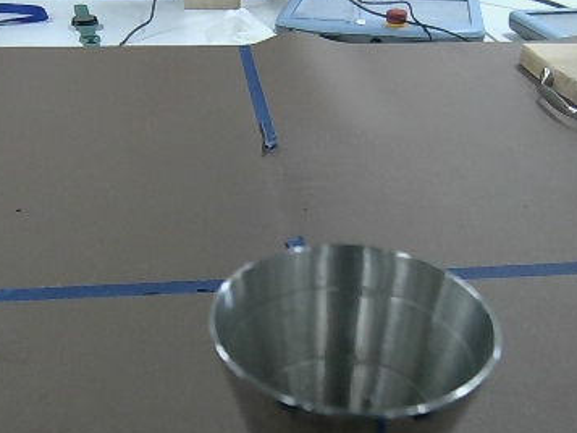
The image puts point <217, 81> at a depth of sixty-one centimetres.
Measured point to point, point <526, 163> and point <506, 341> are twenty centimetres apart.
Looking through the camera, point <55, 126> is about fifty-two centimetres away.
Along the camera's viewing axis, point <70, 267> is thirty-six centimetres out.
